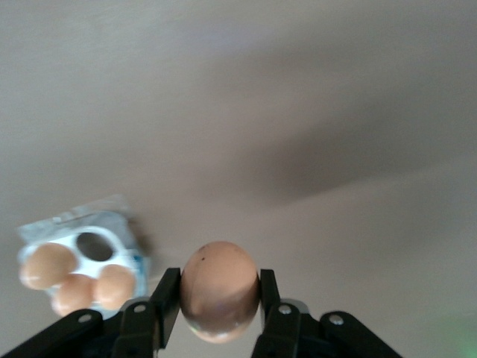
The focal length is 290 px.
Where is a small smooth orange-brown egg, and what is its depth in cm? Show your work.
Position in the image: (219, 290)
Edges: (219, 242), (219, 343)
Apparent span = 343 − 242 = 101 px
Real span ≈ 4.8 cm
Distance from the camera = focal length × real span / apparent span = 290 × 4.8 / 101 = 13.8 cm
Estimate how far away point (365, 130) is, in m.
0.264
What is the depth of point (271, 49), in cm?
23.4
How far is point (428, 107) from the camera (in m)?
0.254
